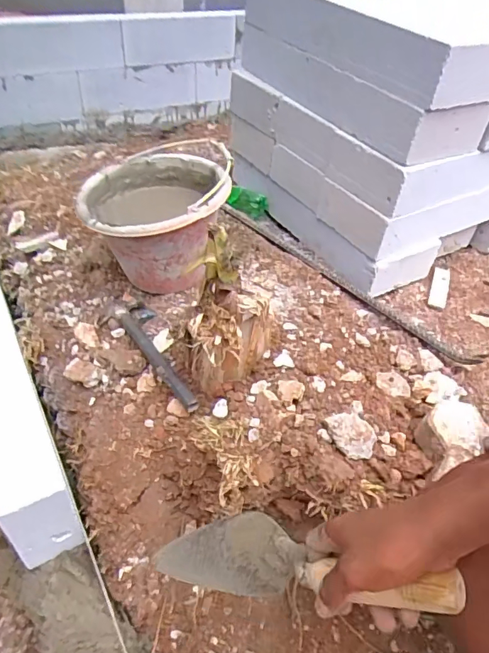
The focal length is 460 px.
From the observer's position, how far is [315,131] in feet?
3.285

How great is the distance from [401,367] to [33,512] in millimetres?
665

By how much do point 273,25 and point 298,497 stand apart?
990 millimetres

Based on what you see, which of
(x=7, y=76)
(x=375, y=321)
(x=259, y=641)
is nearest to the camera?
(x=259, y=641)

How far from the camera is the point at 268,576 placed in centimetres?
48.0

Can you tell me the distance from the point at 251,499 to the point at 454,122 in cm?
73.8

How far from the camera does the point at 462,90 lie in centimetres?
77.7

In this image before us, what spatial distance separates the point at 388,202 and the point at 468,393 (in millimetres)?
390

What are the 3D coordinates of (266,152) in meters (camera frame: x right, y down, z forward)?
(0.054, -0.434, 1.157)

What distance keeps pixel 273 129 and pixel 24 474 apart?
35.23 inches

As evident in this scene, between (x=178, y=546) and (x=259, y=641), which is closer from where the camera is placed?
(x=178, y=546)

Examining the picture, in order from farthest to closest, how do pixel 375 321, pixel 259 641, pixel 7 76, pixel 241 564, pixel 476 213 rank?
pixel 7 76 > pixel 476 213 > pixel 375 321 > pixel 259 641 > pixel 241 564

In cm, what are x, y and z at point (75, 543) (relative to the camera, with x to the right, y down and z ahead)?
(-29.3, 37.5, 80.2)

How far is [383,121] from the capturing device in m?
0.843

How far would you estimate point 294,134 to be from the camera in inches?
41.54

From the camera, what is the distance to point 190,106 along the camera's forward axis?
238.8cm

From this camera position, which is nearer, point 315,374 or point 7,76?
point 315,374

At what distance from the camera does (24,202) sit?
1.314 meters

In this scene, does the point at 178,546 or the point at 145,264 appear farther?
the point at 145,264

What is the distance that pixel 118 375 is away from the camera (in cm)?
84.4

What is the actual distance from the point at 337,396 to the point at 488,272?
2.082ft

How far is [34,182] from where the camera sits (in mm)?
1433

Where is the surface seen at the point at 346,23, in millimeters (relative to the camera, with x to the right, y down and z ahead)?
(190, -567, 868)
